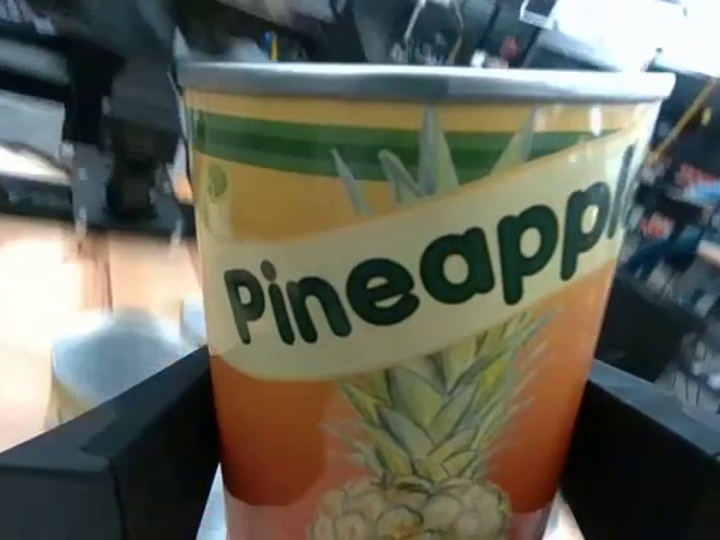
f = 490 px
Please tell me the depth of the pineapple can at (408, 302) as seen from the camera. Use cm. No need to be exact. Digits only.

6

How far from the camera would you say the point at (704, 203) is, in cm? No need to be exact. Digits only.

249

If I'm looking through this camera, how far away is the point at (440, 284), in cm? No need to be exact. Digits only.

6

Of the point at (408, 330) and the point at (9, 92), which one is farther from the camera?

point at (9, 92)

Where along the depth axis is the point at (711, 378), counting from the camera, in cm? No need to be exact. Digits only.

238

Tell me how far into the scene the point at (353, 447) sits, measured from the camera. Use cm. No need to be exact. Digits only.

7

